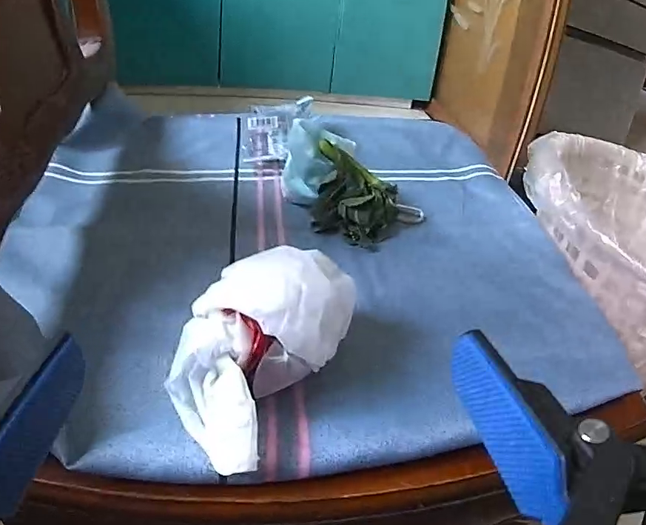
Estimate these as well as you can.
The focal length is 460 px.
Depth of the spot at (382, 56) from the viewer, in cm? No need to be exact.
158

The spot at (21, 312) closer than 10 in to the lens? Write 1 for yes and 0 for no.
1

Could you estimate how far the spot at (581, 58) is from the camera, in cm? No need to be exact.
150

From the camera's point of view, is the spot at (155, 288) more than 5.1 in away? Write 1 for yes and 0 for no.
1

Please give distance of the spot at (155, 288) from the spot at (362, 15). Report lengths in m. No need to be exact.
1.51

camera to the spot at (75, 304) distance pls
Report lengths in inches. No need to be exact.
10

